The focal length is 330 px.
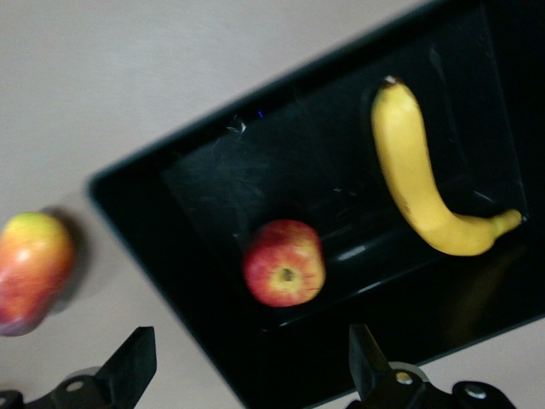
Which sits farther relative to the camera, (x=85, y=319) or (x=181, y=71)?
(x=85, y=319)

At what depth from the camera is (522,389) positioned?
410 millimetres

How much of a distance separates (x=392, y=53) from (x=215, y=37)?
0.477 feet

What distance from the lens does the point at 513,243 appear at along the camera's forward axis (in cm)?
31.4

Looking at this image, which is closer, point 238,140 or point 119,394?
point 119,394

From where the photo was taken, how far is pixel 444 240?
0.294 m

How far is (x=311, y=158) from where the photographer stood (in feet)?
0.978

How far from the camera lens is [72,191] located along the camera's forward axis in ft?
0.986

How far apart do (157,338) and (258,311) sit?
11.7 cm

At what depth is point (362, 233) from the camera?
0.326 m

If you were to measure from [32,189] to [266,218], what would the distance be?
0.215m

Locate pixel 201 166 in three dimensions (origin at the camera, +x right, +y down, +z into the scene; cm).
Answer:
(-6.6, -3.7, 29.7)

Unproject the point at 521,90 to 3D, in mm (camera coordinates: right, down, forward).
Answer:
(201, -96, 266)

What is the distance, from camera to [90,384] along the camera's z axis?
0.343ft

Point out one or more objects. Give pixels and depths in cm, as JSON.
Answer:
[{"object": "small round red-and-yellow apple", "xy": [283, 262], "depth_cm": 26.4}]

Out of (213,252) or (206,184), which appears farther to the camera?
(213,252)

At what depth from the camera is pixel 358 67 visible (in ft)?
0.894

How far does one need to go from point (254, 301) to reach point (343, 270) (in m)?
0.100
